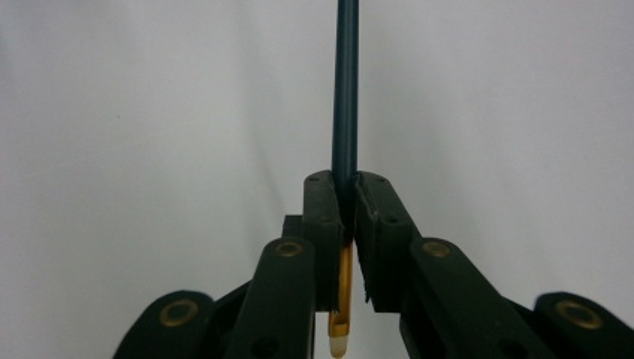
For this image, determine the depth of the spot at (495, 172). Report lengths in centimetres.

17.2 cm

Camera-to-spot at (162, 117) range? Report lengths in centimetres.

16.2 cm

The spot at (239, 32) — depth? Report lengths in centimetres.

16.8 cm

Say whether the spot at (603, 69) is located less than 10 cm from the camera that shot this.

no

